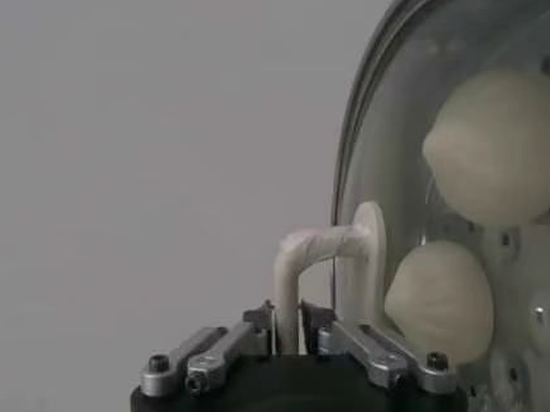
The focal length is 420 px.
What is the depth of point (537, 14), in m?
0.208
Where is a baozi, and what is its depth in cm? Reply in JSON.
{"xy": [501, 145], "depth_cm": 19.8}
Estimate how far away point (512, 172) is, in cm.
19.9
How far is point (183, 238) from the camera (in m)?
0.483
